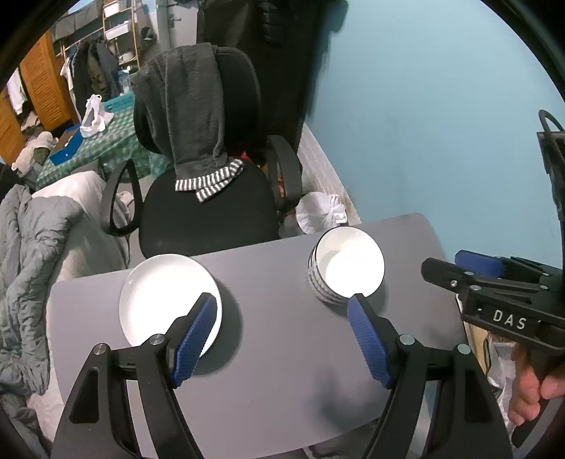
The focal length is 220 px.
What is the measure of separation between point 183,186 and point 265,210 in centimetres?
30.0

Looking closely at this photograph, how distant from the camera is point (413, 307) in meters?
0.354

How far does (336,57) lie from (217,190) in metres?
0.661

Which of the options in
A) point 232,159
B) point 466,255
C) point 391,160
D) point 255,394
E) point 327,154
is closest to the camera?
point 466,255

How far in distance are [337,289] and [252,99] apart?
0.580 meters

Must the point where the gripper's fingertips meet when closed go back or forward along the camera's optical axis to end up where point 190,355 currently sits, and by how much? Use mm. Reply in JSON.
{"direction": "back", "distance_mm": 56}

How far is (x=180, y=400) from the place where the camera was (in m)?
0.245

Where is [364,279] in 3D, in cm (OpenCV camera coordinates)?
(13.4, 6.7, 32.8)

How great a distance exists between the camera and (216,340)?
30.2 centimetres

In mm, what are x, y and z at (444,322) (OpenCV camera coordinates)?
(348, 181, 341)

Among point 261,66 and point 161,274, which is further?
point 261,66

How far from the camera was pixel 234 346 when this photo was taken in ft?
0.987

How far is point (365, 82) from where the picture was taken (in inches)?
19.80

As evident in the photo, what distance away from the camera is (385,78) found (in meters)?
0.423

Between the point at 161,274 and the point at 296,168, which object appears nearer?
the point at 161,274

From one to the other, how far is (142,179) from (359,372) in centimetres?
158.1

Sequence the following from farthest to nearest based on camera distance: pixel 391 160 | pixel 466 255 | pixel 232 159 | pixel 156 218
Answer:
pixel 232 159 > pixel 156 218 > pixel 391 160 > pixel 466 255

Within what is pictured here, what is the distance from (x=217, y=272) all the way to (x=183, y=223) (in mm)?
351

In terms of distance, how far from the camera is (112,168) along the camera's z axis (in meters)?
1.062

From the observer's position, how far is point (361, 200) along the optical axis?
0.739m

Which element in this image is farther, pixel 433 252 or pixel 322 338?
pixel 433 252

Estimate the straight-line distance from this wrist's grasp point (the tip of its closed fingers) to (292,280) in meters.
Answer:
0.232

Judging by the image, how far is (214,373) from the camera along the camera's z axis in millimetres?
277

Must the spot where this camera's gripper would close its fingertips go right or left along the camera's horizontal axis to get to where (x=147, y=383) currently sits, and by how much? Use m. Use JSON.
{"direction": "left", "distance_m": 0.044}

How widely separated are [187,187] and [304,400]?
687mm

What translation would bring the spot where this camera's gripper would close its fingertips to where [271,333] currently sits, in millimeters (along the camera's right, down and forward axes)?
(-16, 115, 187)

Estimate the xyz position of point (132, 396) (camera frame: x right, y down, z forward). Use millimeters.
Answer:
(-256, 272, 229)
